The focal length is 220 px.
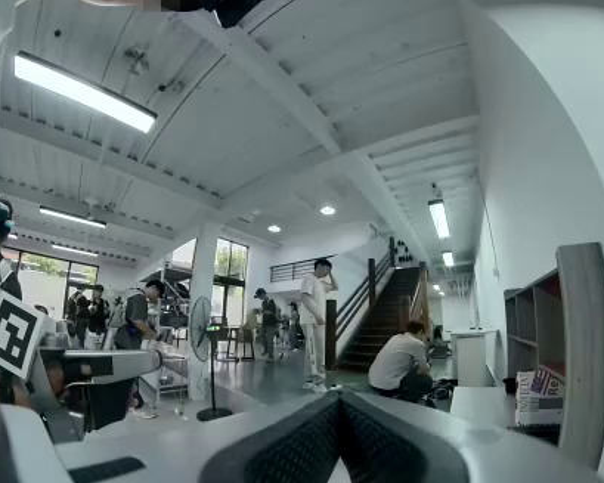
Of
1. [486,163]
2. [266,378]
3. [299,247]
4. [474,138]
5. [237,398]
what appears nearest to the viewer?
[486,163]

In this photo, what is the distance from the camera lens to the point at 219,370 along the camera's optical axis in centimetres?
340.2

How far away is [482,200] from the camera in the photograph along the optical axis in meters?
2.153

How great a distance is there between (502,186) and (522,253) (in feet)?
1.770

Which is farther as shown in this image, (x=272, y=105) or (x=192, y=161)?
(x=192, y=161)

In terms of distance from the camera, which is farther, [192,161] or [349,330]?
[349,330]

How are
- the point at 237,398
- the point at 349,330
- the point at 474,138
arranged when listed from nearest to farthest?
the point at 474,138, the point at 237,398, the point at 349,330

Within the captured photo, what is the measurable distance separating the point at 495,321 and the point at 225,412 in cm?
343.7

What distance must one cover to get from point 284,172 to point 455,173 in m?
2.017

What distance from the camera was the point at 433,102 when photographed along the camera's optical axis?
1554 mm

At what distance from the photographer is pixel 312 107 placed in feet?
5.909

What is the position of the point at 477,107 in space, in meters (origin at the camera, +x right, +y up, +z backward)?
(1.307, 1.144, -1.345)

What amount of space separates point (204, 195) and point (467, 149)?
3.360m

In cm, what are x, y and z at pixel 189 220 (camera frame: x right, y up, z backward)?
(-207.4, 42.2, -408.1)

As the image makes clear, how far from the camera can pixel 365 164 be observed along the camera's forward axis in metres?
2.258

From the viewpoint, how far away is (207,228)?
3531 millimetres

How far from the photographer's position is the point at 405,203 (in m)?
3.096

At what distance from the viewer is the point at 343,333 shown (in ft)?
13.130

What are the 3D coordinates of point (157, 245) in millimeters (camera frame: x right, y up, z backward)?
(-3615, -3, -5289)

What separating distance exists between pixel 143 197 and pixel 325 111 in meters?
3.124

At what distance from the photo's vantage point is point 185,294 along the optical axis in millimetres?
3298

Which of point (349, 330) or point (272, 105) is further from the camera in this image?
point (349, 330)

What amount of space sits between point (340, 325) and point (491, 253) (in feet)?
9.647
